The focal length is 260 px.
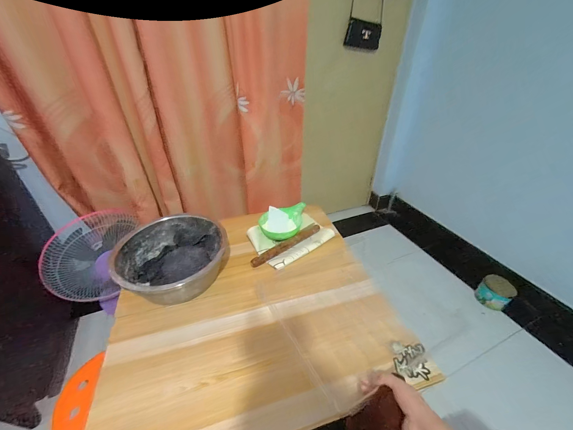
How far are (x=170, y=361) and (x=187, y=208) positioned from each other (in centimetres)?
75.1

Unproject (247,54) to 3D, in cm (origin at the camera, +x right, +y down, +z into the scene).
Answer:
(-14.4, -59.1, 93.6)

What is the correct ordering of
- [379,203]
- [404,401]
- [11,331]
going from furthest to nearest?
[379,203] → [11,331] → [404,401]

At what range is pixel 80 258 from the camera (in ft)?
3.421

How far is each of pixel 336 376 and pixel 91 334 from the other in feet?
4.084

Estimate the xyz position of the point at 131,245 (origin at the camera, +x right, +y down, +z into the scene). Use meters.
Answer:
(-0.441, 0.087, 0.723)

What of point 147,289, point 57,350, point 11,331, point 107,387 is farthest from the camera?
point 57,350

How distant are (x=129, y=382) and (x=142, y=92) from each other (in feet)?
2.895

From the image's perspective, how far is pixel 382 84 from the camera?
1.536 m

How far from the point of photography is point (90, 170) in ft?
3.107

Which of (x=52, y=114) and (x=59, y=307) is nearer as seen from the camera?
(x=52, y=114)

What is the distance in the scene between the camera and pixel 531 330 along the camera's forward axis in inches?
48.20

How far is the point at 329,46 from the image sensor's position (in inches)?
55.39

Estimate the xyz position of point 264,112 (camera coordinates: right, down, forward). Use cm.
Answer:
(-9.3, -42.6, 106.5)

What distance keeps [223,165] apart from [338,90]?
90.9cm

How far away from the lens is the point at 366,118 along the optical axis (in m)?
1.682

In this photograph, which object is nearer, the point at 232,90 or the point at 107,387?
the point at 107,387

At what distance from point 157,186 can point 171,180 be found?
62 millimetres

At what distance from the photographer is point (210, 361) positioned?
557 mm

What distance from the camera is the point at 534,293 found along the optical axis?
1.279m

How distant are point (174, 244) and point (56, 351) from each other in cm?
80.8

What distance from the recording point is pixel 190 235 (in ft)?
2.645

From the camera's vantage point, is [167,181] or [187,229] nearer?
[187,229]
